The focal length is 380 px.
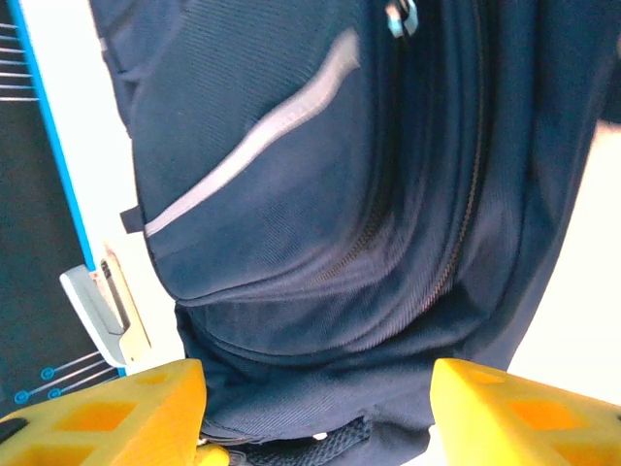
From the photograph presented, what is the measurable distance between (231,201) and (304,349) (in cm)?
6.9

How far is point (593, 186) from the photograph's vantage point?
0.155m

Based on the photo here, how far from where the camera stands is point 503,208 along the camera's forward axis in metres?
0.136

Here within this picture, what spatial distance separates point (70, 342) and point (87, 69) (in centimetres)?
43.1

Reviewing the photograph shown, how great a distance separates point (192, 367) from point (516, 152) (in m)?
0.122

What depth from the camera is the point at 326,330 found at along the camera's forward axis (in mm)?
155

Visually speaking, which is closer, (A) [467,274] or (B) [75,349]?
(A) [467,274]

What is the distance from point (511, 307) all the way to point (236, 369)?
12.6cm

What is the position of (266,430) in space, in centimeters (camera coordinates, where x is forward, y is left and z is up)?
(16.9, 2.0, -8.7)

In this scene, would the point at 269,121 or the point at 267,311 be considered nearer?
the point at 269,121

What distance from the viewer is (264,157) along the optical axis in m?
0.141

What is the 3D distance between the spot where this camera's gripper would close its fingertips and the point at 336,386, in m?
0.070

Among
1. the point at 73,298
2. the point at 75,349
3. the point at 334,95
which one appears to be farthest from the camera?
the point at 75,349

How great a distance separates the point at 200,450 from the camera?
7.47 inches

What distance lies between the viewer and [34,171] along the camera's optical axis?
58.9 centimetres

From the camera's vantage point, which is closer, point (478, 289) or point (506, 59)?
point (506, 59)

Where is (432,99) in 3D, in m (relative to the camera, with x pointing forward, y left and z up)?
(0.127, -0.040, 0.046)

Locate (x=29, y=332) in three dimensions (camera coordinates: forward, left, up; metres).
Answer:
(0.579, 0.435, -0.147)

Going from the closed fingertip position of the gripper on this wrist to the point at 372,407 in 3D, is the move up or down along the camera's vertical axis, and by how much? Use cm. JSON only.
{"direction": "down", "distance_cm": 4.1}

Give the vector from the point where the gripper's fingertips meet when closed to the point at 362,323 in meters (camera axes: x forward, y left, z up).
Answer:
(0.055, -0.018, 0.001)

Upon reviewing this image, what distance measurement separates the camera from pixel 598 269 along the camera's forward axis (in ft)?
0.527

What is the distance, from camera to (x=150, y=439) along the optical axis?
66 mm

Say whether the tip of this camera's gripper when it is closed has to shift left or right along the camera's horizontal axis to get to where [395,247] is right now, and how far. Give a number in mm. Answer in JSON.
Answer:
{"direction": "right", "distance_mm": 29}

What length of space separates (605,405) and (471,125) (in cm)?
9.0

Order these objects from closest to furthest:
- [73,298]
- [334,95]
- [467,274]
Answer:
[334,95] < [467,274] < [73,298]

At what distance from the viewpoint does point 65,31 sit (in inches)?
18.06
